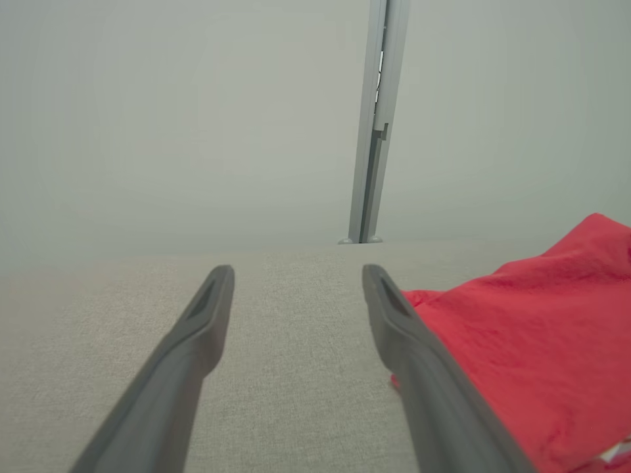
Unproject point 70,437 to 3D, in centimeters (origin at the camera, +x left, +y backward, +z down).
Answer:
(15.0, -17.9, 12.3)

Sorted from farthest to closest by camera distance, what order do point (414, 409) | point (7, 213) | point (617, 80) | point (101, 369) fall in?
point (617, 80)
point (7, 213)
point (101, 369)
point (414, 409)

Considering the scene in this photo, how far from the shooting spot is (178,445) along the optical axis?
58 millimetres

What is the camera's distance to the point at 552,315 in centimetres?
22.6

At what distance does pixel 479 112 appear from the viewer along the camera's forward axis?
70.0 cm

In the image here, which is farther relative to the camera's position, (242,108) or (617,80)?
(617,80)

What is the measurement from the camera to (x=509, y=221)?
0.819 m

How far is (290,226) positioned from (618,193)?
0.852 m

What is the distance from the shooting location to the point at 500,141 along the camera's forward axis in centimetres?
73.3

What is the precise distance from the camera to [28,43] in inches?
19.93

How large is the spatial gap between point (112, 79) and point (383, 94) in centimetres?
50.5

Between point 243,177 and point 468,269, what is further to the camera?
point 243,177

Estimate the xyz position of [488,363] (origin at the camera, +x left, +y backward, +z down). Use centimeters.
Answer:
(-12.0, -22.1, 8.8)

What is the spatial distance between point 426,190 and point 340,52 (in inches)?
13.67

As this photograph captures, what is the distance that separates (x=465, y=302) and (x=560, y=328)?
6.3 centimetres

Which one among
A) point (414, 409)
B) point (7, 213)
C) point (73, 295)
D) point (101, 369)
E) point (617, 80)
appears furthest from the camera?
point (617, 80)

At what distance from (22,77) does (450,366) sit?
30.02 inches

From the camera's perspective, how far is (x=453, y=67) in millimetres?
658

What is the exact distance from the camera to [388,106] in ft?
2.202

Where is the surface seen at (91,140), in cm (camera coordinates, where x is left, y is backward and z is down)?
(41.9, -58.3, -17.9)

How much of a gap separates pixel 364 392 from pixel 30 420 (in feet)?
0.729

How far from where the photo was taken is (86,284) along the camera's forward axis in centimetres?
33.8

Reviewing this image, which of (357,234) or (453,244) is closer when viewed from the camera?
(453,244)
